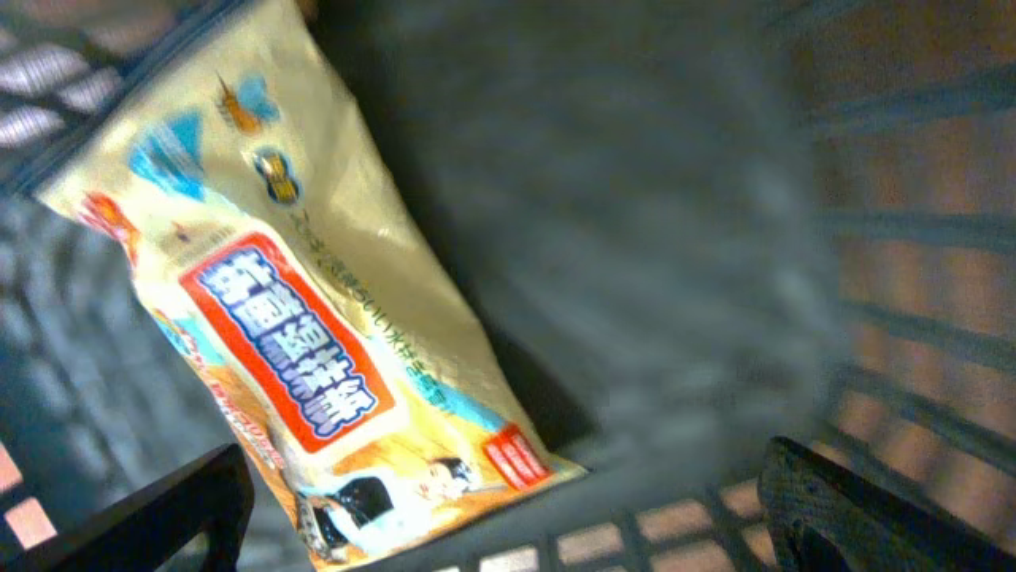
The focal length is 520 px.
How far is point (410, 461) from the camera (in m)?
0.205
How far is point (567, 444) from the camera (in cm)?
23.3
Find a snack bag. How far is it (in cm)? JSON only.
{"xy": [227, 175], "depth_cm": 17.2}
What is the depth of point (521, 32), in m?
0.199
